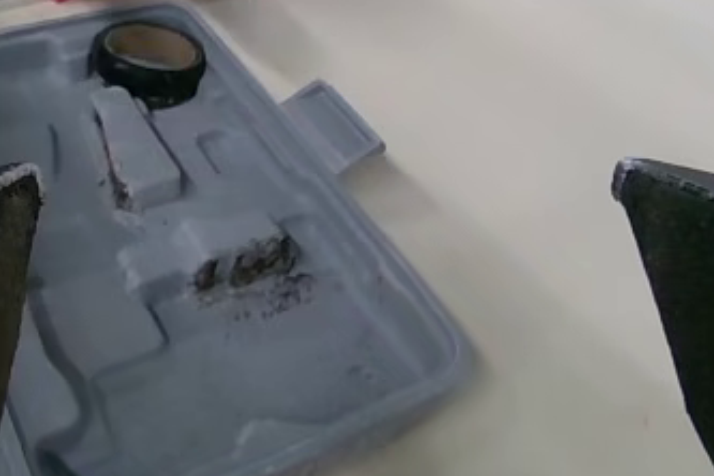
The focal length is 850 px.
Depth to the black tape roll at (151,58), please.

318 millimeters

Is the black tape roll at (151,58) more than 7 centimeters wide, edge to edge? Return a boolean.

false

